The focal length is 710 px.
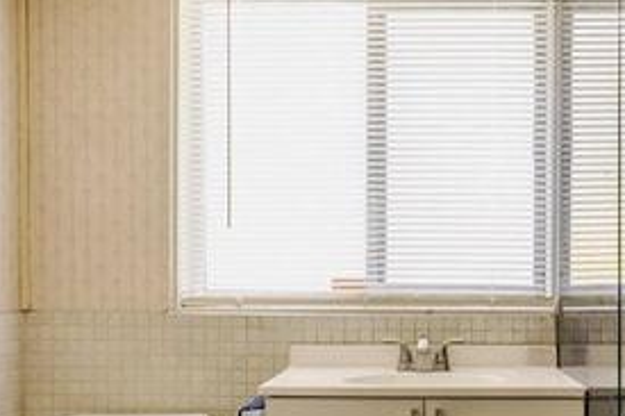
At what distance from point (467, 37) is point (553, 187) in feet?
1.79

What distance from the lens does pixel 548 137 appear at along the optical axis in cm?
221

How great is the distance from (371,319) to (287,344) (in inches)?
10.7

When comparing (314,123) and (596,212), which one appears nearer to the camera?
(596,212)

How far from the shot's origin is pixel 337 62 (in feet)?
7.68

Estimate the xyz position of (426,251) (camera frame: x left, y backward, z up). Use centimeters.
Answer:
(-37, -224, -14)

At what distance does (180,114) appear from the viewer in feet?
7.86

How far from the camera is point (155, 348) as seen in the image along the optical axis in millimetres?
2278

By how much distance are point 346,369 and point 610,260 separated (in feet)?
2.91

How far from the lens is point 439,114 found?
2.27m

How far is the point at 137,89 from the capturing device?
2386 mm

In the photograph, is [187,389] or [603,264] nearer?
[603,264]

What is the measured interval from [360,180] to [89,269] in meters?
0.89

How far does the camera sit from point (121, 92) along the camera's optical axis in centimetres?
239

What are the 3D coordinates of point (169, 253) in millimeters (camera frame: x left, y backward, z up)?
(434, -2327, -153)

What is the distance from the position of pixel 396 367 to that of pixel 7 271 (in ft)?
3.96

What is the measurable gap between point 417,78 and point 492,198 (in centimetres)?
45

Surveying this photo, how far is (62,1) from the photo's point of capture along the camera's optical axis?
8.03ft

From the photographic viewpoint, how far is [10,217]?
2.34 m

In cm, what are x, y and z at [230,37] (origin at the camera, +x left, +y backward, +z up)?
(24, -241, 53)
